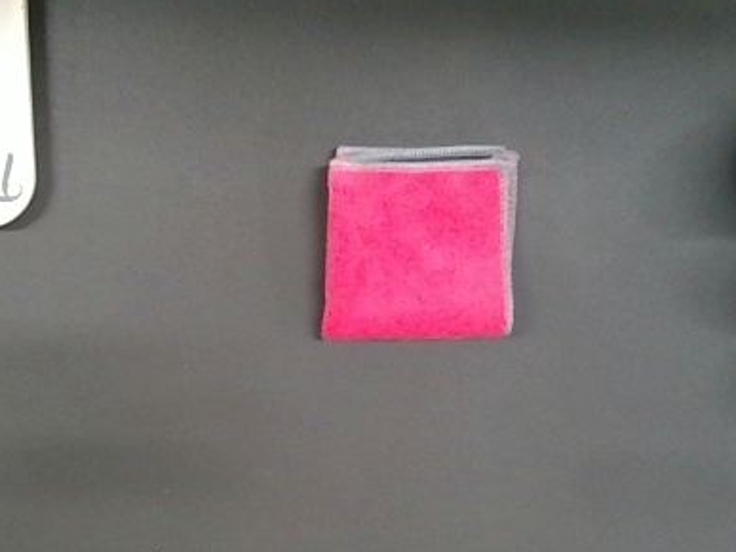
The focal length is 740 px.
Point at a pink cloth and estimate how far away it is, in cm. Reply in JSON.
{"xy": [417, 217], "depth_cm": 46.5}
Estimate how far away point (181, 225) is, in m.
0.483
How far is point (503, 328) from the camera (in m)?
0.471
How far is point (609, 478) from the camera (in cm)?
51.2
